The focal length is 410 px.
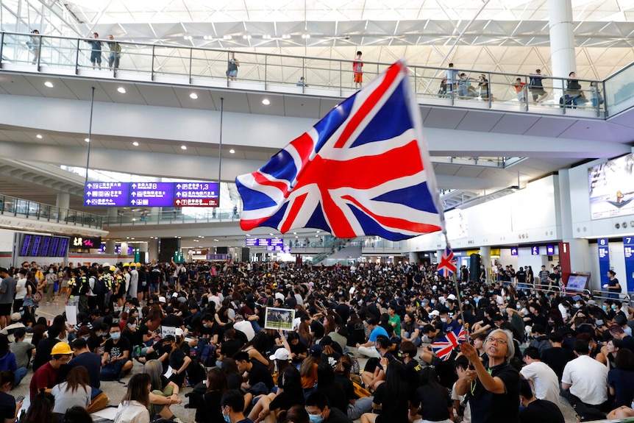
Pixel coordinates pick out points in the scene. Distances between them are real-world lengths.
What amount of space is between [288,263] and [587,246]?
125 ft

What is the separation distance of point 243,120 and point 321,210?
36.1 feet

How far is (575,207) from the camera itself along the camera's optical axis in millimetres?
19281

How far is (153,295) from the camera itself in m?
13.3

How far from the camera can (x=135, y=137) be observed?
15.0 metres

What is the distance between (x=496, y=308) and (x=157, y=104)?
516 inches

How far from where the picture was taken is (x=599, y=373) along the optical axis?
568 centimetres

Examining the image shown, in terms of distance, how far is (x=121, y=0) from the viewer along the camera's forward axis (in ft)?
81.2

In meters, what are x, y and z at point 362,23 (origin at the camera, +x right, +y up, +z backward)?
(2.78, 11.39, -25.03)

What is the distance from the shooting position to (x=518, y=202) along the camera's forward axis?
24.8m

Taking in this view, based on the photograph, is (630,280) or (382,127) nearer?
(382,127)

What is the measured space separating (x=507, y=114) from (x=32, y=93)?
16477mm

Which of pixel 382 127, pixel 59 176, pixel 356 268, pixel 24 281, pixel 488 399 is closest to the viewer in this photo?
pixel 488 399

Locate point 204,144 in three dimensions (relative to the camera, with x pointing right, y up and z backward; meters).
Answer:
(-4.18, 2.48, -15.32)

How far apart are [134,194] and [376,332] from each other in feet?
35.0

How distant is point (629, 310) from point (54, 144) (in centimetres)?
2258

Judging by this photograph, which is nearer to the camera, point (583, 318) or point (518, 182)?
point (583, 318)

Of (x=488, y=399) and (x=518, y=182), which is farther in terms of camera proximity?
(x=518, y=182)

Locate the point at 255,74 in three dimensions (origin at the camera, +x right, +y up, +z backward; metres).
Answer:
(-2.12, 4.71, -14.26)

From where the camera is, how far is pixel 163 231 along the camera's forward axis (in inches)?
1574

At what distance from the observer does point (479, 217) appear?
30547 millimetres

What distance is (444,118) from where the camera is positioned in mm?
14492

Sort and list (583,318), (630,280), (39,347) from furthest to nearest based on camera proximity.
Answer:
(630,280)
(583,318)
(39,347)
